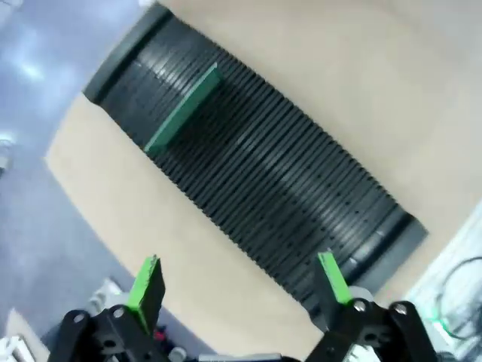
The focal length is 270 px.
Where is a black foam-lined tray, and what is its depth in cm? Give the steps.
Pixel: (257, 165)
Opposite edges: (205, 214), (301, 111)
Apparent span = sqrt((301 - 205)**2 + (214 - 111)**2) = 141 px
Real span ~ 17.6 cm
Distance from the camera = focal length * real span / apparent span = 270 * 17.6 / 141 = 33.7 cm
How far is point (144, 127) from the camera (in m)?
0.357
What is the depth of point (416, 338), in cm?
8.1
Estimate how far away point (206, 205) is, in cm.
34.5
